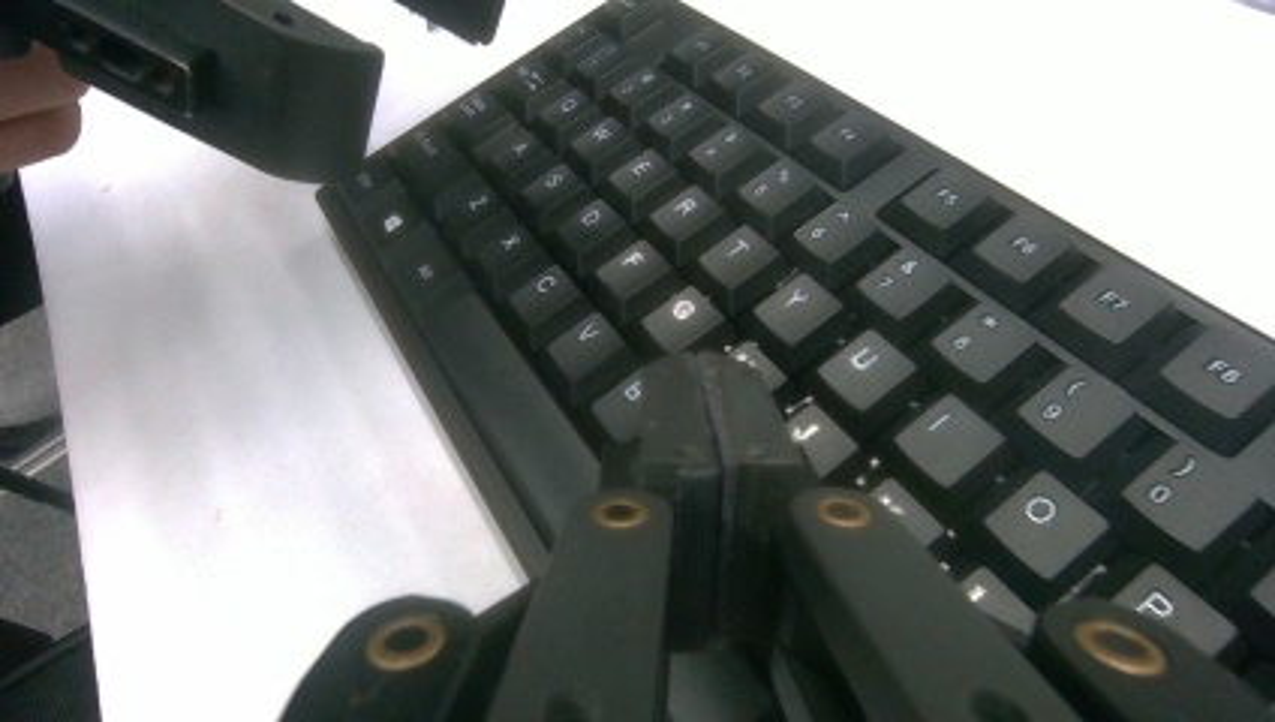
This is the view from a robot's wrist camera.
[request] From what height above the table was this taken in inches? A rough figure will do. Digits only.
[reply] 5
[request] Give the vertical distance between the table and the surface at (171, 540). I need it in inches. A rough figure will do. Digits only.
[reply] 0
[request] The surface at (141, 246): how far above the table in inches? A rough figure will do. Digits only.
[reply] 0
